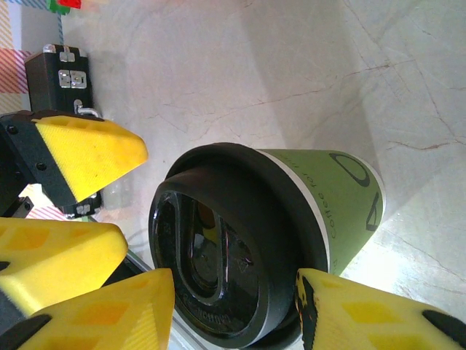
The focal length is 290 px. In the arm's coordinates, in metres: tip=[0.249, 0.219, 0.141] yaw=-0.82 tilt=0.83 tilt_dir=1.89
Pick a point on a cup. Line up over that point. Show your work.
Cup: at (342, 204)
Going straight down, the gripper lands at: (249, 276)
Gap right in the image ≈ 0.010 m
Gap up in the image ≈ 0.018 m
Image right, in the arm's axes = (cos(yaw), sin(yaw)) = (cos(-0.82), sin(-0.82)) = (0.682, -0.731)
Image up, in the arm's axes = (-sin(yaw), cos(yaw)) = (0.731, 0.682)
Move = gap right · image right + gap up · image up = 0.010 · (0.682, -0.731) + 0.018 · (0.731, 0.682) = (0.020, 0.005) m
Goal = tip + move = (0.249, 0.219) + (0.020, 0.005) = (0.269, 0.224) m
Length of the move = √(0.020² + 0.005²) = 0.021 m
Lined up already (within 0.02 m)? 0.021 ≥ 0.02, so no
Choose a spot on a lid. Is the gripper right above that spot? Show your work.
Lid: at (218, 248)
Going straight down, the gripper lands at: (249, 276)
Gap right in the image ≈ -0.012 m
Gap up in the image ≈ 0.007 m
Image right, in the arm's axes = (cos(yaw), sin(yaw)) = (cos(-0.82), sin(-0.82)) = (0.682, -0.731)
Image up, in the arm's axes = (-sin(yaw), cos(yaw)) = (0.731, 0.682)
Move = gap right · image right + gap up · image up = -0.012 · (0.682, -0.731) + 0.007 · (0.731, 0.682) = (-0.003, 0.014) m
Goal = tip + move = (0.249, 0.219) + (-0.003, 0.014) = (0.246, 0.233) m
Length of the move = √((-0.003)² + 0.014²) = 0.014 m
Lined up (within 0.02 m)? 0.014 < 0.02, so yes
